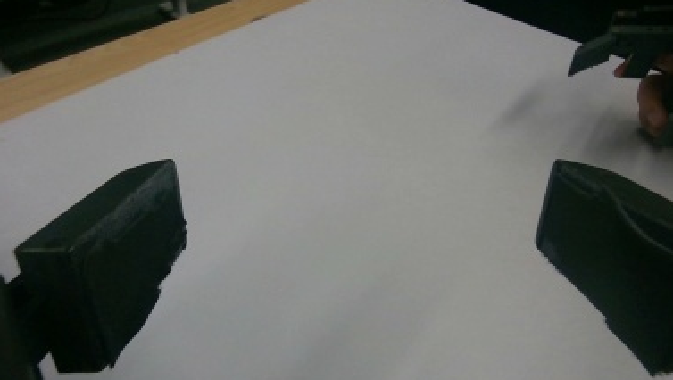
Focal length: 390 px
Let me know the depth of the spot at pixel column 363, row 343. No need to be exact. About 234 mm
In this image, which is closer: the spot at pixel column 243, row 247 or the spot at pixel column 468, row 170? The spot at pixel column 243, row 247
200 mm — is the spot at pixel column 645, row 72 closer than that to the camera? No
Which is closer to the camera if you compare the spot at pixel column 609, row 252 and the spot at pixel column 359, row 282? The spot at pixel column 609, row 252
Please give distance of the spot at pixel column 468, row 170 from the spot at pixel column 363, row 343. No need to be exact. About 194 mm
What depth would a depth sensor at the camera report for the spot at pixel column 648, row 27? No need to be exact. About 328 mm
